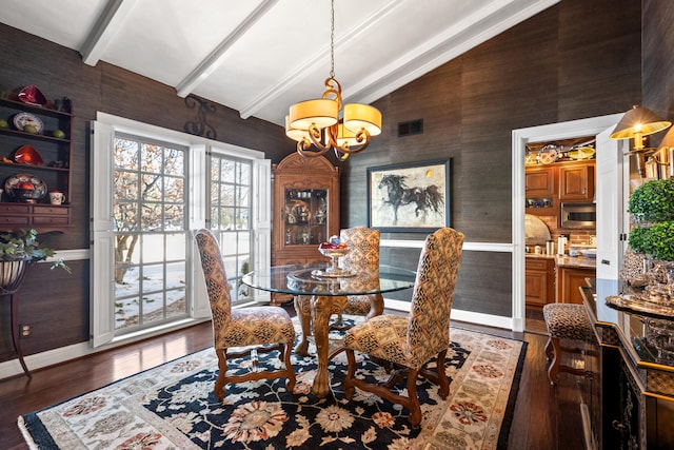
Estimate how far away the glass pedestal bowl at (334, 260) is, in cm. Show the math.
Endpoints: (312, 273), (354, 273)
Physical span: about 33.3 cm
Apparent span = 354 - 312 = 42 px
Focal length: about 320 px
Depth = focal length * physical span / apparent span = 320 * 33.3 / 42 = 253.7 cm
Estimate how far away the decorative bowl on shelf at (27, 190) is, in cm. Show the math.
Endpoints: (3, 185), (47, 191)
Physical span: about 34.3 cm
Apparent span = sqrt((47 - 3)^2 + (191 - 185)^2) = 44 px
Depth = focal length * physical span / apparent span = 320 * 34.3 / 44 = 249.5 cm
